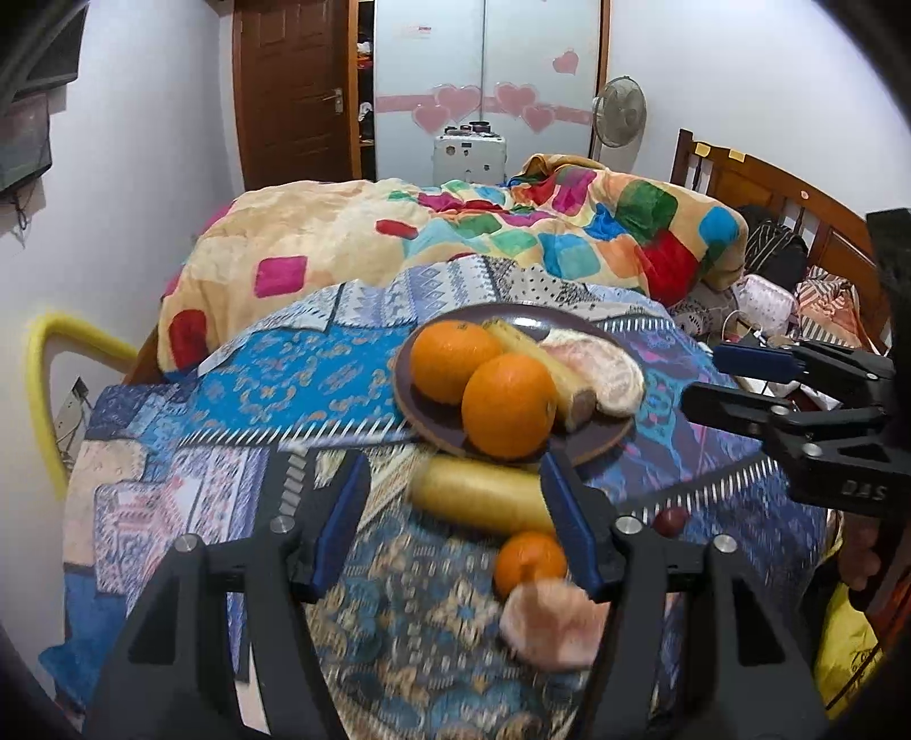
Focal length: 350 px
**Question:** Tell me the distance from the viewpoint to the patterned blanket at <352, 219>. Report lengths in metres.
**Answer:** The patterned blanket at <352, 219> sits about 0.645 metres away.

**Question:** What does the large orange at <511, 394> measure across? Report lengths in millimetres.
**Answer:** Close to 55 millimetres.

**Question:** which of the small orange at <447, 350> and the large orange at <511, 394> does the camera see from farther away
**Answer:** My answer is the small orange.

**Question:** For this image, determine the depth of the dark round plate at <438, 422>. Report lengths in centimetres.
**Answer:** The dark round plate at <438, 422> sits about 23.8 centimetres away.

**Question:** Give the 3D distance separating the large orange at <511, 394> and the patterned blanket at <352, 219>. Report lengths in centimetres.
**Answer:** I get 60.7 centimetres.

